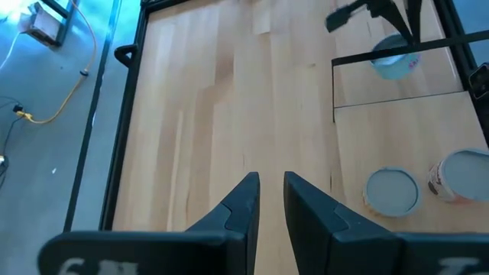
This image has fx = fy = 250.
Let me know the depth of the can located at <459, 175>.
About 30.2 cm
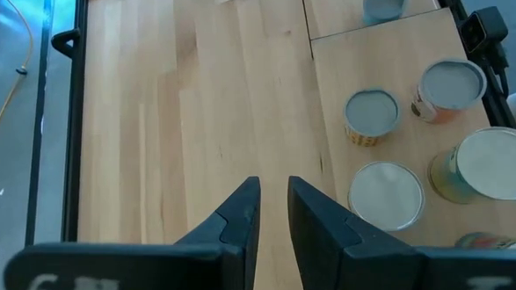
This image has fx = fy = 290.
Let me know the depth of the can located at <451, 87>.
About 31.3 cm
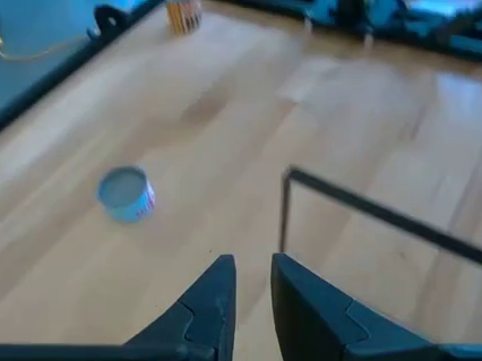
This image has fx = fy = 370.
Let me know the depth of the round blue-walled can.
About 44.8 cm
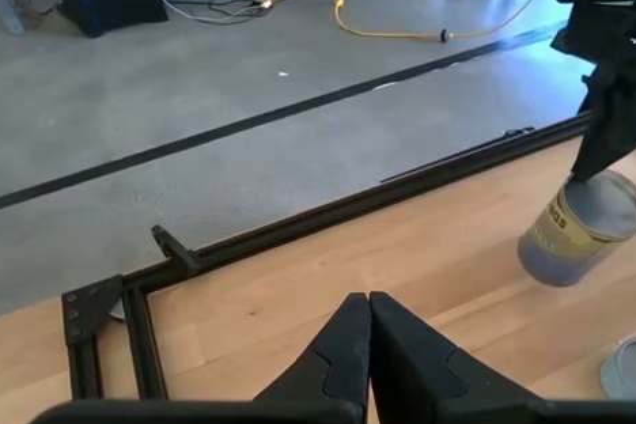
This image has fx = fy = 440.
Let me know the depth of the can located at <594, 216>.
About 35.1 cm
